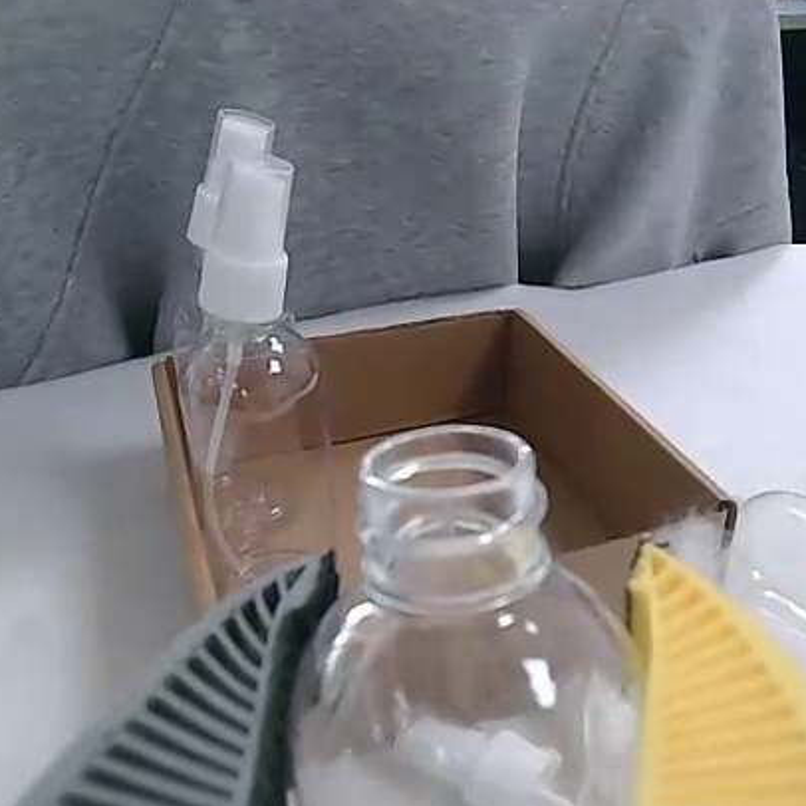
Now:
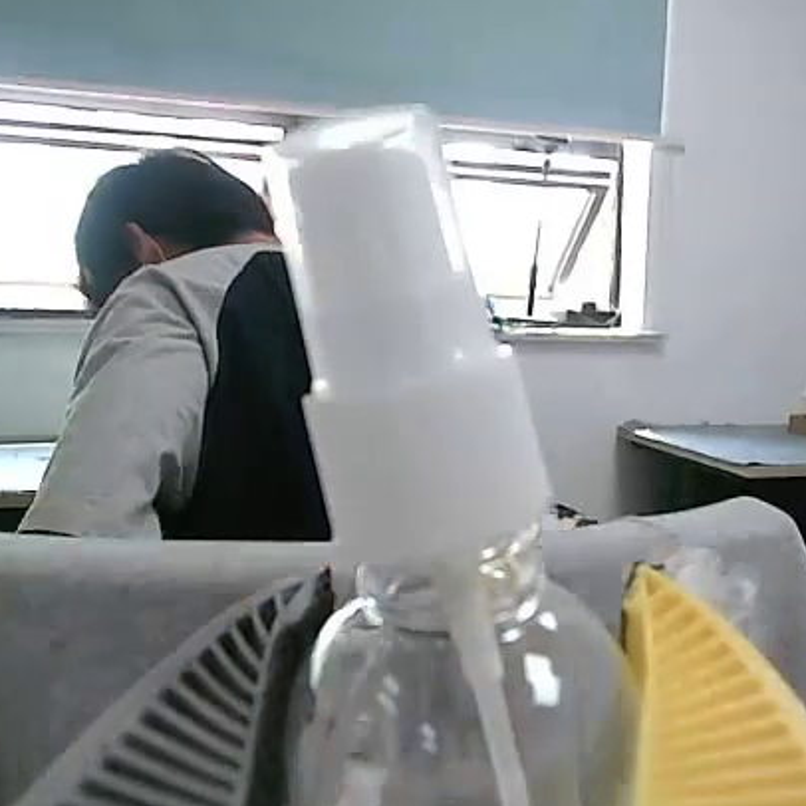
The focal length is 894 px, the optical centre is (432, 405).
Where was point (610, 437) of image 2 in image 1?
hidden
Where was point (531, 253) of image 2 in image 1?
out of view
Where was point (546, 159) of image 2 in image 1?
out of view
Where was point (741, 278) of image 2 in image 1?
out of view
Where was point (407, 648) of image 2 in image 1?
moved
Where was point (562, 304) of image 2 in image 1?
out of view
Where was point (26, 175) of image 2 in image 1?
out of view
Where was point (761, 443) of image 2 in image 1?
out of view
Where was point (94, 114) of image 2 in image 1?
out of view
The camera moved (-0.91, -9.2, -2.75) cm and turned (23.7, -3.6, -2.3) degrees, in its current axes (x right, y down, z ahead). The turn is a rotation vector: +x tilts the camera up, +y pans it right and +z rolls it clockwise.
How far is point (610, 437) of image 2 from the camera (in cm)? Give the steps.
In image 1: hidden, so can't triangulate
Estimated depth ≈ 251.4 cm
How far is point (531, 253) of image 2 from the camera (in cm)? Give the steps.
In image 1: out of view, so can't triangulate
Estimated depth ≈ 251.8 cm
